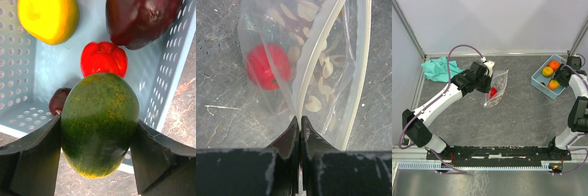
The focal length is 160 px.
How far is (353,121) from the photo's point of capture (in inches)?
14.38

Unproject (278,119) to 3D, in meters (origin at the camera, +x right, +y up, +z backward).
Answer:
(-0.033, -0.045, -0.346)

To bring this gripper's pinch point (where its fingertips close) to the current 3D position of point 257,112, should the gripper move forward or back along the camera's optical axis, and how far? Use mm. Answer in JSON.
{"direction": "forward", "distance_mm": 191}

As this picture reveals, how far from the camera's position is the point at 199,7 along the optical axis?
1.007 ft

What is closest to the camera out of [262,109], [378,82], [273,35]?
[273,35]

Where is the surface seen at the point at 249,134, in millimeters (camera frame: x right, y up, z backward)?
(-94, -78, -343)

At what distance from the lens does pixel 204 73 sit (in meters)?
0.320

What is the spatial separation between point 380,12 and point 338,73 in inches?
6.71

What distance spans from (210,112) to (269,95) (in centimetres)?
12.1

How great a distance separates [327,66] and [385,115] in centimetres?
19.0

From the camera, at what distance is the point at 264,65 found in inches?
11.95

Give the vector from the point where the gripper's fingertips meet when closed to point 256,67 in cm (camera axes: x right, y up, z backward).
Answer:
(-7.8, 7.7, -16.0)

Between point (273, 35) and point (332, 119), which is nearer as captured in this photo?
point (273, 35)

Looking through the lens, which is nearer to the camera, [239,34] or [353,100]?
[239,34]

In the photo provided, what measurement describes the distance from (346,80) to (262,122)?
206 mm

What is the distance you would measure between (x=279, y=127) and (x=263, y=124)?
36 mm

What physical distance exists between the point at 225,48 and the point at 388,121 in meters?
0.402

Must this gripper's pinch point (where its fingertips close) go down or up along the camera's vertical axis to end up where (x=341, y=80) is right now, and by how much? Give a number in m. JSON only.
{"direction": "up", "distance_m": 0.058}

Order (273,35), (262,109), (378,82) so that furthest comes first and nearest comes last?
(378,82), (262,109), (273,35)

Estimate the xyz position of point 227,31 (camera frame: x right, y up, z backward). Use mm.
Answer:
(-130, 130, -316)

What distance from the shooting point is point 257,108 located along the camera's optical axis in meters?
0.339

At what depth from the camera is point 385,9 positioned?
346mm

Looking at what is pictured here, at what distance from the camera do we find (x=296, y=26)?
32.1 centimetres

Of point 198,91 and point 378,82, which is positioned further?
point 378,82

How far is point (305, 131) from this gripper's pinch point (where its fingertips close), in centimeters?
4.5

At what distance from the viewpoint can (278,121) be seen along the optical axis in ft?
1.138

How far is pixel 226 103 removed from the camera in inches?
13.04
